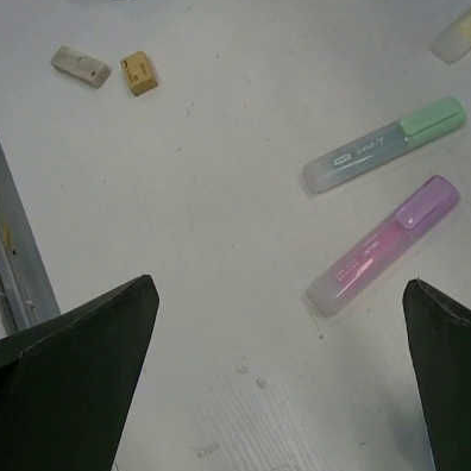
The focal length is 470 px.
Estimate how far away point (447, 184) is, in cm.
29.9
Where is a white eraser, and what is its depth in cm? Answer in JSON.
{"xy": [69, 62], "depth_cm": 40.5}
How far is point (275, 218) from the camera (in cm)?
33.1
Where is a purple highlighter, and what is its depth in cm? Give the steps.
Pixel: (437, 196)
Endpoints: (316, 305), (451, 186)
Apparent span = √((451 - 316)² + (305 - 186)²) = 180 px
Actual span ≈ 11.6 cm
Depth = focal length · actual span / apparent span = 470 · 11.6 / 180 = 30.3 cm
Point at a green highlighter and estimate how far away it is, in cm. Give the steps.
Pixel: (439, 118)
Endpoints: (307, 181), (462, 107)
Apparent span = √((462 - 307)² + (181 - 107)²) = 172 px
Actual span ≈ 11.6 cm
Depth = focal length · actual span / apparent span = 470 · 11.6 / 172 = 31.7 cm
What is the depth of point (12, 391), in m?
0.077
